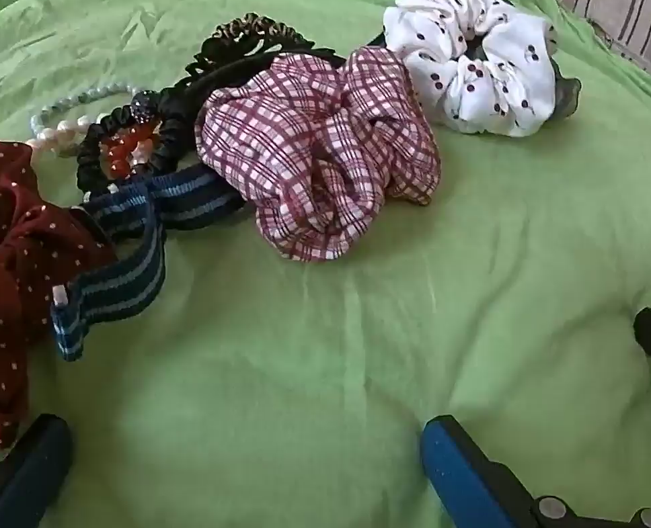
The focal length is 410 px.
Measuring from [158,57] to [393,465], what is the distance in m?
0.23

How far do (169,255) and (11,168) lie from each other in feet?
0.20

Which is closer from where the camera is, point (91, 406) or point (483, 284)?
point (91, 406)

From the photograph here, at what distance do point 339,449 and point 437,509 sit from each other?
0.03 metres

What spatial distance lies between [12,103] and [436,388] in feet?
0.73

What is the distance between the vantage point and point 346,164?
4.52 inches

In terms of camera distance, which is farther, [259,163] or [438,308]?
[438,308]

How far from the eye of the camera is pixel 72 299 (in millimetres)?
79

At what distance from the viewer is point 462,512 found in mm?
75

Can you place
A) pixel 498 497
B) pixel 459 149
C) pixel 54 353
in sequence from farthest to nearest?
pixel 459 149 → pixel 54 353 → pixel 498 497

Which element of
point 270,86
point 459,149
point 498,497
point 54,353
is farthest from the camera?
point 459,149

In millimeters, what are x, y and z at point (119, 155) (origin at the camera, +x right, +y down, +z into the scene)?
(-68, -39, 125)

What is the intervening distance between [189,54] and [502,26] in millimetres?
167

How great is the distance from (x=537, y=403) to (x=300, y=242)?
8.6 centimetres

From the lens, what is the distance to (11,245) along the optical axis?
0.267 ft

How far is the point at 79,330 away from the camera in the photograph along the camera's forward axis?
0.263 ft

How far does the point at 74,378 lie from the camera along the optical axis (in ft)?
0.28

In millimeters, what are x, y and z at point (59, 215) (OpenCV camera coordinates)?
(-69, -14, 93)

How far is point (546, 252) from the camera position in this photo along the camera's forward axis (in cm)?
15.3

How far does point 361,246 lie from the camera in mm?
134

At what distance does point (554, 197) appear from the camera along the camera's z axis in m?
0.18

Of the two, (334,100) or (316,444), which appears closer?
(316,444)

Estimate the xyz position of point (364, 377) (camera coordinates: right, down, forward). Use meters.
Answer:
(0.011, 0.029, 0.104)
